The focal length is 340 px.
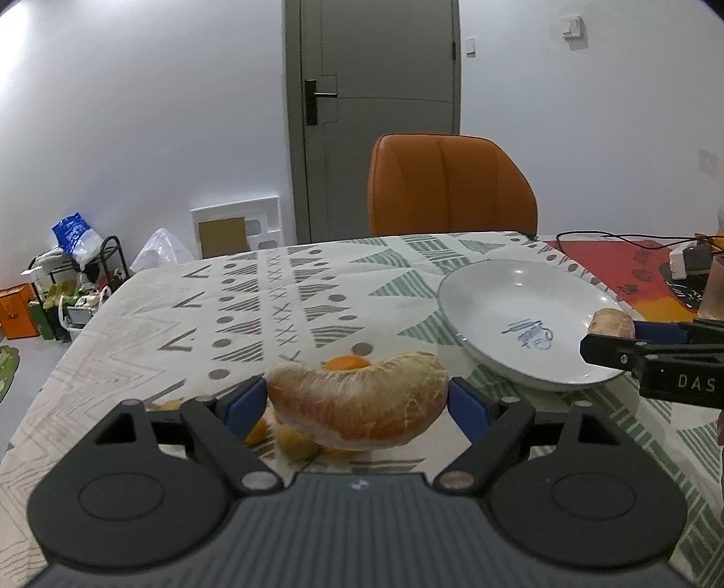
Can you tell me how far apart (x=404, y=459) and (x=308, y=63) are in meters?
1.64

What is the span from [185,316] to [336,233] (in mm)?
1428

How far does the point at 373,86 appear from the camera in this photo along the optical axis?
1385mm

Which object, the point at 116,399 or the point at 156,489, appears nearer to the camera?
the point at 156,489

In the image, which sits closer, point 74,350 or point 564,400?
point 564,400

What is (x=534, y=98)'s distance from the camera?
3.207 ft

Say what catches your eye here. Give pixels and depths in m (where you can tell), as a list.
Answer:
- peeled pomelo segment (358,403): 0.131 m
- orange chair (448,186): 0.782 m
- white plate (507,290): 0.348 m
- cup (711,290)

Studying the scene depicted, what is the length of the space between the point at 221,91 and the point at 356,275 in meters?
1.42

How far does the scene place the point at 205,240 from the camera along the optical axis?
5.030ft

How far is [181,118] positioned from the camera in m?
1.26

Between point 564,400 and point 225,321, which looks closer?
point 564,400

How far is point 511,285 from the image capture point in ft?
1.15

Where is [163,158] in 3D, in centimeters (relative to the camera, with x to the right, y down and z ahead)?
(-95.6, -70.2, 133.2)

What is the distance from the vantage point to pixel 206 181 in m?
1.44

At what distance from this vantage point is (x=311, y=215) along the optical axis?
5.410 ft

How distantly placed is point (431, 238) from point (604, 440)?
48.1cm

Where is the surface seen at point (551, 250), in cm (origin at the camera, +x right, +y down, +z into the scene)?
(29.7, -8.1, 45.7)

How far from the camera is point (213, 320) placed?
1.096 ft
